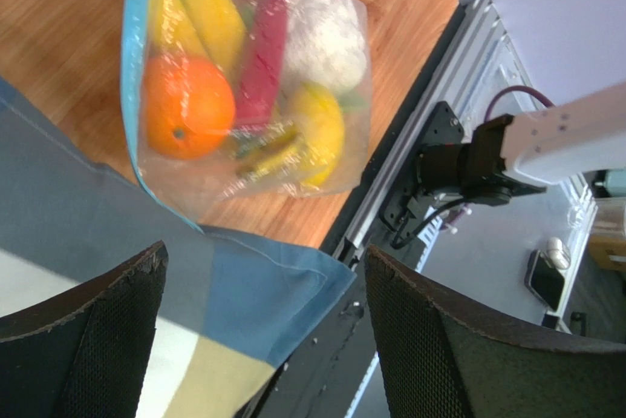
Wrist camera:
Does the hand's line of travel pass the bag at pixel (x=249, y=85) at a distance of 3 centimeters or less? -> no
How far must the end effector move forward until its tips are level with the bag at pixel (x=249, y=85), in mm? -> 169
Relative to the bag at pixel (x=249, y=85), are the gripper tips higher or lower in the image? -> lower
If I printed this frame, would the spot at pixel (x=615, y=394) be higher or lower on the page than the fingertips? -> lower
